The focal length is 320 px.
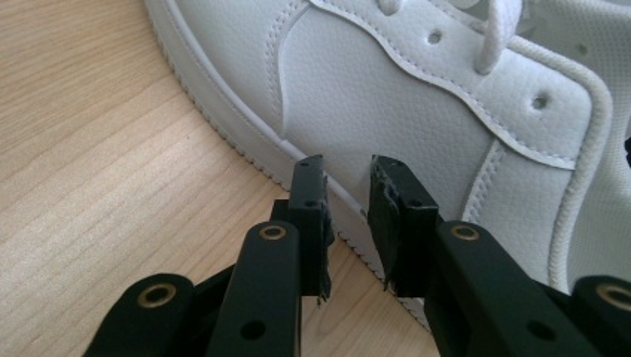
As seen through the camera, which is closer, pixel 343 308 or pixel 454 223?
pixel 454 223

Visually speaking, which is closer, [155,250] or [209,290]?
[209,290]

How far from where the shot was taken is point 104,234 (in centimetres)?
11.8

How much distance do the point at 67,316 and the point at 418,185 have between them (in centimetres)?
12.1

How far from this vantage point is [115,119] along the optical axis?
0.130m

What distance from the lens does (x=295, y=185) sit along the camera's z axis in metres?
0.085

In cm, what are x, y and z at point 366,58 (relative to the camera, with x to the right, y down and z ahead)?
(1.5, -3.6, 9.8)

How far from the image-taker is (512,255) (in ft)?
0.304

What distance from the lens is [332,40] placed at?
0.332 ft

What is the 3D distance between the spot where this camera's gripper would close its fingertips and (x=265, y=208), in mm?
46

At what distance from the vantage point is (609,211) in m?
0.132

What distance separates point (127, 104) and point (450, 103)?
12.4cm

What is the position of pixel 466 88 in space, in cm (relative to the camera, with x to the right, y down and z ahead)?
(4.0, -2.4, 8.6)

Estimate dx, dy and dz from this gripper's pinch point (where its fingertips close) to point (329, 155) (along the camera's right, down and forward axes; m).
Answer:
(-0.005, -0.010, 0.004)

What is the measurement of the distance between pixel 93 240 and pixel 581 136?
0.153 meters

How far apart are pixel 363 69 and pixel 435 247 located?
57 mm

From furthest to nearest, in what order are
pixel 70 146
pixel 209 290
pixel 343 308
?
pixel 343 308 → pixel 70 146 → pixel 209 290

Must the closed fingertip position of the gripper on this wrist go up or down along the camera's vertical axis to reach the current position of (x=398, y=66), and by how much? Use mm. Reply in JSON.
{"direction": "up", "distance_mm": 35}

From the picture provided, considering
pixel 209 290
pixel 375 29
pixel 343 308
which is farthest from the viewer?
pixel 343 308

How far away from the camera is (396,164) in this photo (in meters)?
0.097

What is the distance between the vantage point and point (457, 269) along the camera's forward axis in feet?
0.200

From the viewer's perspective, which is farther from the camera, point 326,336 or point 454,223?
point 326,336

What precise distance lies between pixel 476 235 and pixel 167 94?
13.2cm

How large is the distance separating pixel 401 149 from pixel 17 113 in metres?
0.138

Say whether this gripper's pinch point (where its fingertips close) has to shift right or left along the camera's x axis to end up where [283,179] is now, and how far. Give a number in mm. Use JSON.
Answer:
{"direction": "left", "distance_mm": 24}

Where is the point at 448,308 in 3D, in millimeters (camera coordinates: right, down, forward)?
(29, 28, 70)

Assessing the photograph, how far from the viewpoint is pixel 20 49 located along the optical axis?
0.406ft
